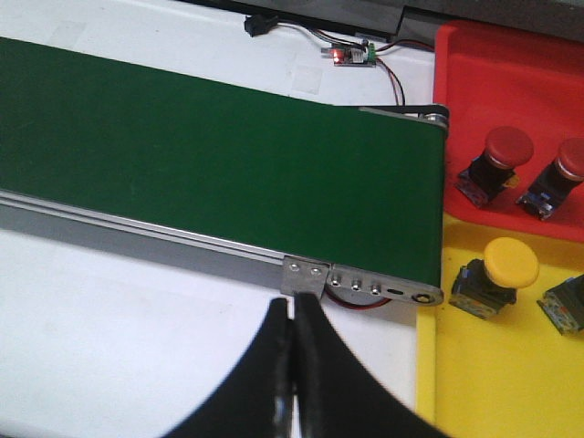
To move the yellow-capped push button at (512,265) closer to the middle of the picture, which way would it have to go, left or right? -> left
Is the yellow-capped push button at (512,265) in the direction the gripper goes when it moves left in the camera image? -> no
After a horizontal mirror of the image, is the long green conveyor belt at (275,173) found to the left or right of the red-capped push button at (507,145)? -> right
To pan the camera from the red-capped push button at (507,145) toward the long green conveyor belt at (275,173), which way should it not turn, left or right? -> right
